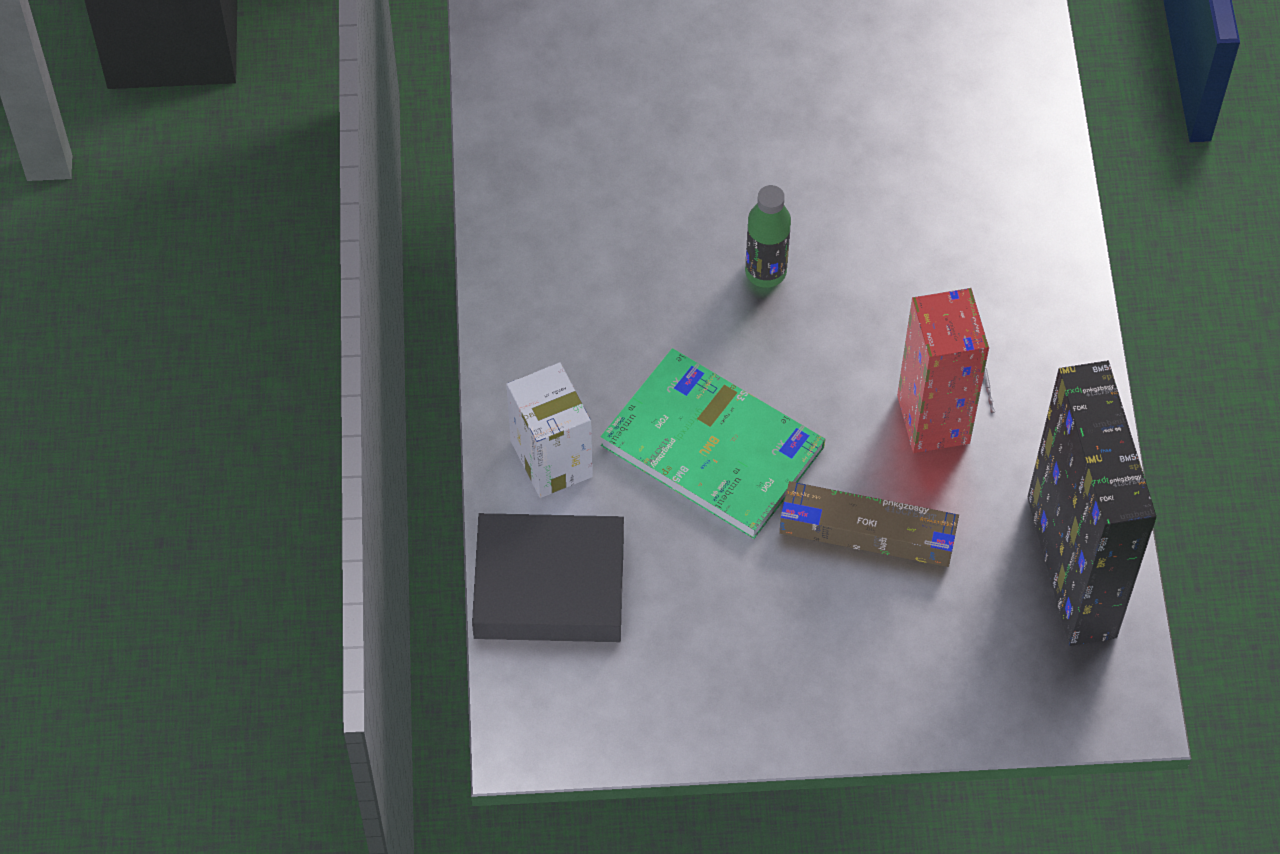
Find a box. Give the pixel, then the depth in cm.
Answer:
(942, 369), 311.6 cm

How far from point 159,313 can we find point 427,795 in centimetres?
82.4

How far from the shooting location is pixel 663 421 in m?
3.26

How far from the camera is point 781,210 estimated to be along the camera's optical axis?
327.1 cm

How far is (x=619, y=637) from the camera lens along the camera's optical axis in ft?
10.30

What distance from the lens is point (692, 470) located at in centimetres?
323.2

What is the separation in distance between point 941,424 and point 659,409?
31.4cm

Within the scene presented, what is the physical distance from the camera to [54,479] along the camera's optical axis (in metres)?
3.94

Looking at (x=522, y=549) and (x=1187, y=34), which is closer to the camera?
(x=522, y=549)

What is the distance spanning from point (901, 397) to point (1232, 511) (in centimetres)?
82.3

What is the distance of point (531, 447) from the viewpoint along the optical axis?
124.75 inches

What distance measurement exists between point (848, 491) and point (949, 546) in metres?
0.14

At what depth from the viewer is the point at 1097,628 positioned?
312.1cm

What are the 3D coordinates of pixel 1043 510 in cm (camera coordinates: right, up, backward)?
(43.6, -9.0, -316.9)

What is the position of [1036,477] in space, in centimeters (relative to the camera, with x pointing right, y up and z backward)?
(43.0, -5.5, -317.8)

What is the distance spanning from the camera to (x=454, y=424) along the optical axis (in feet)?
13.07

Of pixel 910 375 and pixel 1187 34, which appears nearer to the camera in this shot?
pixel 910 375
